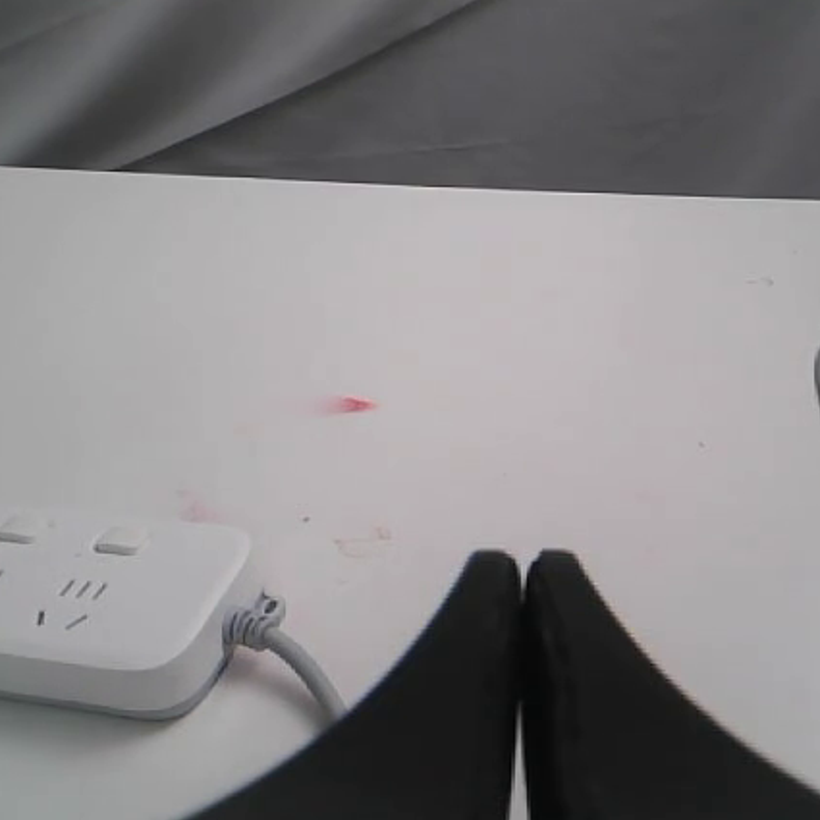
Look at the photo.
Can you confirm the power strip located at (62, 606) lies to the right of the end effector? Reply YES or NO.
NO.
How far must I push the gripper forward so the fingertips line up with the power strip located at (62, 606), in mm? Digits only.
180
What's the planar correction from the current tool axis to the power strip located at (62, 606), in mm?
left by 150 / down by 104
